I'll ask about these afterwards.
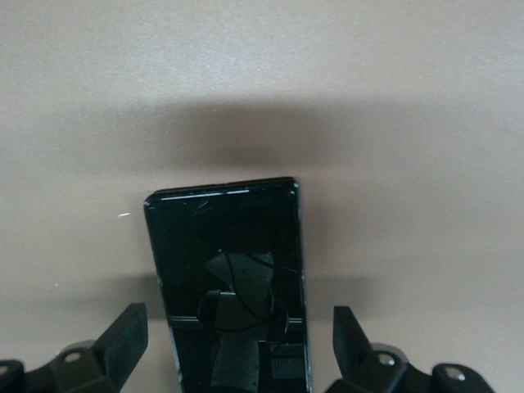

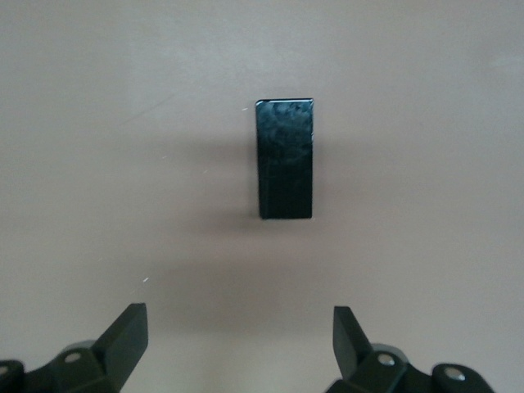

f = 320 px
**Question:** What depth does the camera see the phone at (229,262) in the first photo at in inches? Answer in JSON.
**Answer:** {"result_in": 5.8}

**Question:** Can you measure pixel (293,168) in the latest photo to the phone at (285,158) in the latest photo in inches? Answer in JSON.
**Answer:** {"result_in": 0.7}

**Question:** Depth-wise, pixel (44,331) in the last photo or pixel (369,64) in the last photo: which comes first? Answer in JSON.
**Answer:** {"result": "pixel (369,64) in the last photo"}

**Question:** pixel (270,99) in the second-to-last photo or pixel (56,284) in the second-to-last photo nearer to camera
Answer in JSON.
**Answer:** {"result": "pixel (270,99) in the second-to-last photo"}

